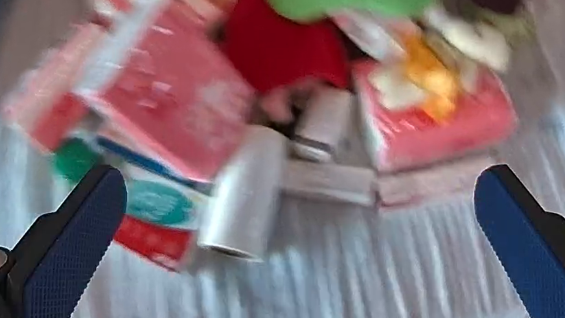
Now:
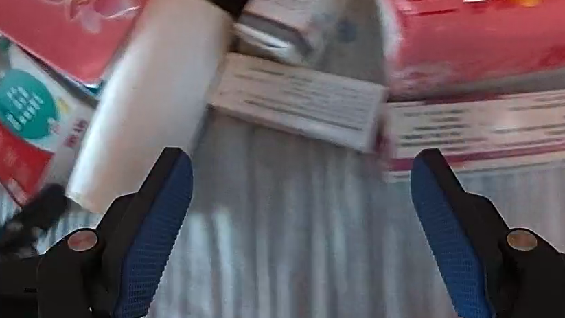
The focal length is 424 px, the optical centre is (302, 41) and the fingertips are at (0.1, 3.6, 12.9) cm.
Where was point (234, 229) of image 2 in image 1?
[299, 256]
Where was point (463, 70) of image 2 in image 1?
[415, 158]
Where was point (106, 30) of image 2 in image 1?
[222, 150]
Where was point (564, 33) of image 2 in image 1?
[462, 136]
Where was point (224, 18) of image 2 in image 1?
[286, 139]
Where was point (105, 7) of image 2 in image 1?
[222, 137]
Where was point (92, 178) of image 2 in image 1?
[223, 236]
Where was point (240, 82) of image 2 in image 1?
[297, 174]
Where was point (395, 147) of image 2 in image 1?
[385, 199]
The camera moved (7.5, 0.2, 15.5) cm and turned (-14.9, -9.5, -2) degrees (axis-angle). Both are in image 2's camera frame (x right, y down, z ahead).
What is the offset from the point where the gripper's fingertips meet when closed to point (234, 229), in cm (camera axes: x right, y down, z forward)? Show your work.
Same point in image 1: (299, 256)
Lens distortion: large, but it mostly cancels out here
Corrected for the turn = (299, 256) rotated by (14.9, 9.5, 2) degrees = (362, 133)
Disparity in x = 362 - 234 = 128 px
Pixels from centre = 362 - 302 = 60 px
Depth = (focal length × move right - pixels from centre × move ahead) / disparity = (424 × 7.5 - 60 × 15.5) / 128 = (3180 - 930) / 128 = 2250 / 128 = 17.6 cm
Right of the camera ≈ -3.1 cm
Down from the camera ≈ 8.4 cm
From the fingertips = (right, down, depth) - fingertips = (-3.1, 8.4, 17.6) - (0.1, 3.6, 12.9) = (-3.2, 4.8, 4.7) cm
Between the fingers? no
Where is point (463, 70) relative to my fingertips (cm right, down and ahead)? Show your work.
Same point in image 1: (415, 158)
Lens distortion: small
Corrected for the turn = (415, 158) rotated by (14.9, 9.5, 2) degrees = (486, 53)
Disparity in x = 486 - 463 = 23 px
Pixels from centre = 486 - 302 = 184 px
Depth = (focal length × move right - pixels from centre × move ahead) / disparity = (424 × 7.5 - 184 × 15.5) / 23 = (3180 - 2852) / 23 = 328 / 23 = 14.3 cm
Right of the camera ≈ 5.7 cm
Down from the camera ≈ 1.0 cm
From the fingertips = (right, down, depth) - fingertips = (5.7, 1.0, 14.3) - (0.1, 3.6, 12.9) = (5.6, -2.6, 1.4) cm
Between the fingers? no
